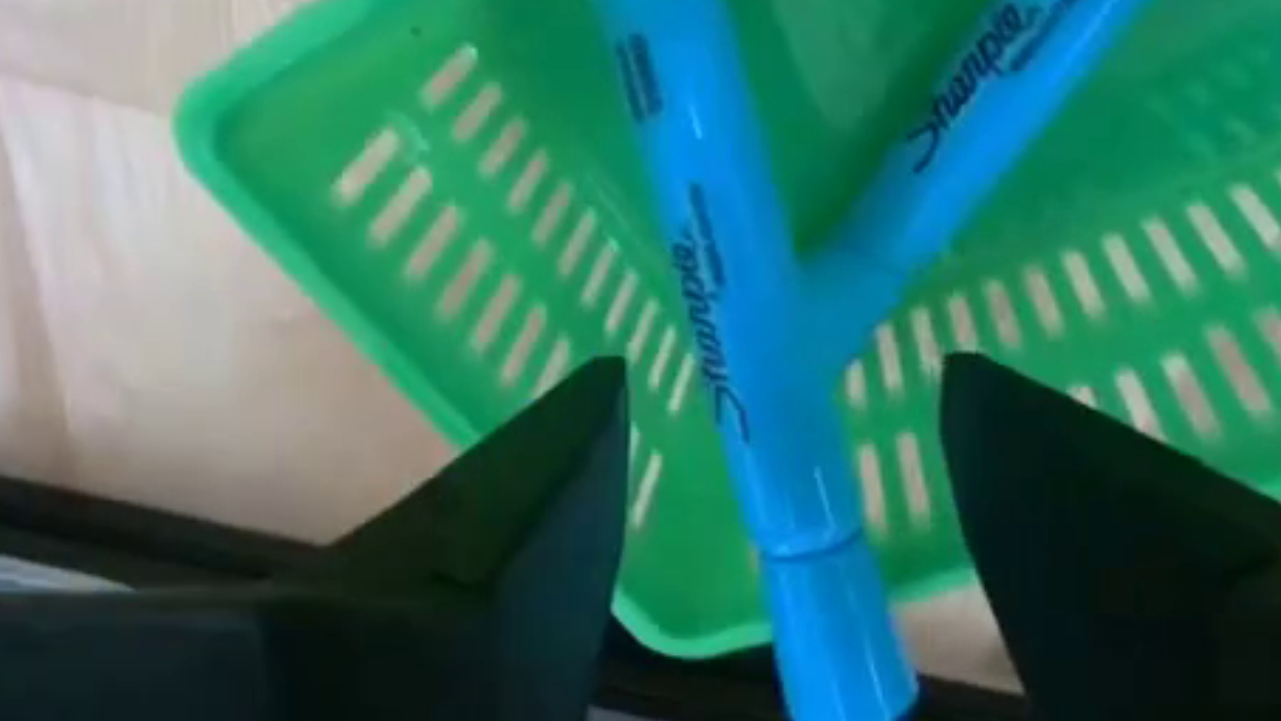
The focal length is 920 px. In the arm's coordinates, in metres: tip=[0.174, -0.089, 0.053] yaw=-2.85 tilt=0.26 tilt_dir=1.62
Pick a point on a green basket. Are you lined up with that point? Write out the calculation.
Green basket: at (1135, 360)
Spot straight below the gripper: (772, 315)
Error right in the picture ~ 0.058 m
Error up in the picture ~ -0.019 m
Picture right, in the arm's axes = (cos(yaw), sin(yaw)) = (cos(-2.85), sin(-2.85)) = (-0.958, -0.287)
Picture up, in the arm's axes = (-sin(yaw), cos(yaw)) = (0.287, -0.958)
Move = error right * picture right + error up * picture up = 0.058 * (-0.958, -0.287) + (-0.019) * (0.287, -0.958) = (-0.061, 0.002) m
Goal = tip + move = (0.174, -0.089) + (-0.061, 0.002) = (0.113, -0.087) m
Distance to move = sqrt((-0.061)**2 + 0.002**2) = 0.061 m
Lined up (within 0.02 m)? 0.061 >= 0.02, so no
